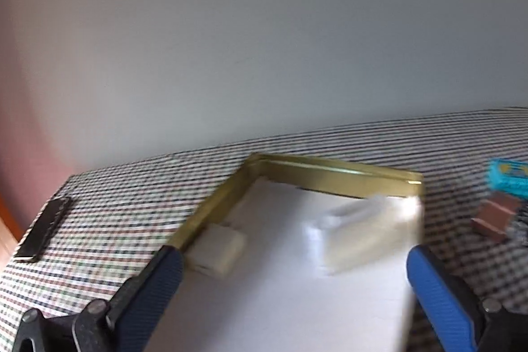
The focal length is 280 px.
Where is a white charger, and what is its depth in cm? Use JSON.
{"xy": [219, 252], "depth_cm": 22.5}
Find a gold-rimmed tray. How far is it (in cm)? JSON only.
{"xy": [329, 173], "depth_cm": 29.7}
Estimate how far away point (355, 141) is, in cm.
41.7
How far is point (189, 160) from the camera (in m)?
0.428
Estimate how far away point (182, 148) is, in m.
0.483
